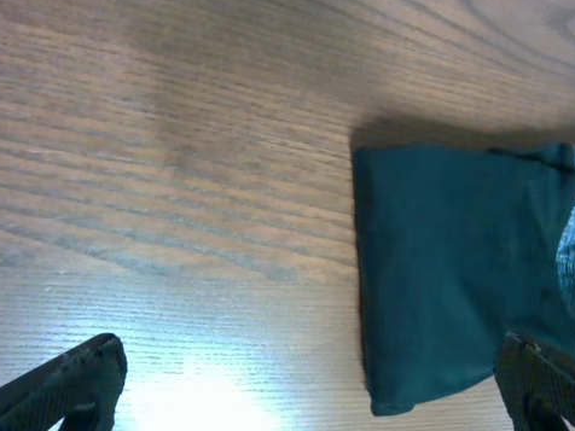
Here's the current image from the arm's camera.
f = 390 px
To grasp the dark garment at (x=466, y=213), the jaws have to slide right.
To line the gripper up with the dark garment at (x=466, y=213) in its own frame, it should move 0.125m right and 0.066m down.
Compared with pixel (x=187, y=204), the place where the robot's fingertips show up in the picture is lower.
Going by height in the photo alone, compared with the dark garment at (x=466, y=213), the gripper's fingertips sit lower.
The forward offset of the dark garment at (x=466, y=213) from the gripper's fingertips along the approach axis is 0.215m.
